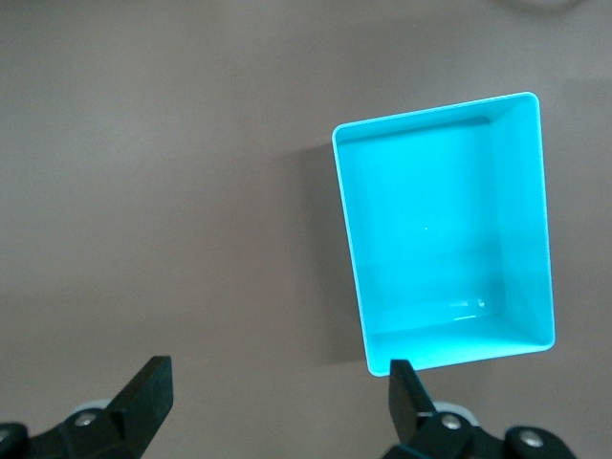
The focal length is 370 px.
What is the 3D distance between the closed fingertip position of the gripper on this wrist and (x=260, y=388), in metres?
0.472

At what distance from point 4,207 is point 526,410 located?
2.859 feet

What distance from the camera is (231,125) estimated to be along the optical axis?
1.728 ft

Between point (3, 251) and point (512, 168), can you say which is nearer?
point (512, 168)

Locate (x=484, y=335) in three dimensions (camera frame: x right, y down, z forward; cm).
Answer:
(25.0, 14.8, 52.2)

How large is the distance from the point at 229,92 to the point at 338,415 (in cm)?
52.5

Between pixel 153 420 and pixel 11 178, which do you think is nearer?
pixel 153 420

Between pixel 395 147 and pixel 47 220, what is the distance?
52.6 cm

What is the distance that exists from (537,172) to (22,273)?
2.424ft

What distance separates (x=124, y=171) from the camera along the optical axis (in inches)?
21.16

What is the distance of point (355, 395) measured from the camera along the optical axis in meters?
0.591

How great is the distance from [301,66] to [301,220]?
0.710ft

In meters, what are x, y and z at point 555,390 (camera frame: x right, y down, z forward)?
(0.396, 0.256, 0.587)

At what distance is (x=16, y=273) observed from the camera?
1.845ft

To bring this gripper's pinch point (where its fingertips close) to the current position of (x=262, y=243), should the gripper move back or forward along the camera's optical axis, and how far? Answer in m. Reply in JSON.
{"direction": "forward", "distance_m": 0.389}

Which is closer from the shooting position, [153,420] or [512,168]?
[153,420]

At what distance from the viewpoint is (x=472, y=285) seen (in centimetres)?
56.3

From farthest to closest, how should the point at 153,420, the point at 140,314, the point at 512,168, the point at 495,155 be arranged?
1. the point at 140,314
2. the point at 495,155
3. the point at 512,168
4. the point at 153,420

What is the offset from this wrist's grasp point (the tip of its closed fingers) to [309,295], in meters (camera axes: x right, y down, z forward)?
(0.012, 0.038, 0.401)

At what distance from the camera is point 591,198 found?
53.9 centimetres

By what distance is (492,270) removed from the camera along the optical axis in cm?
55.9

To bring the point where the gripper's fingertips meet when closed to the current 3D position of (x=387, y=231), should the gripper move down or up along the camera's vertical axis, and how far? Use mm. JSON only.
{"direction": "up", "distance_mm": 59}

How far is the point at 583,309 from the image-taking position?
1.856ft

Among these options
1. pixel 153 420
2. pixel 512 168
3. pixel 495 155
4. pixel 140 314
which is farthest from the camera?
pixel 140 314

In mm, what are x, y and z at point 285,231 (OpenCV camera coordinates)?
(-34, 1, 550)

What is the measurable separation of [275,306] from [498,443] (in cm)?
48.1

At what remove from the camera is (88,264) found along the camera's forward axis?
0.559 m
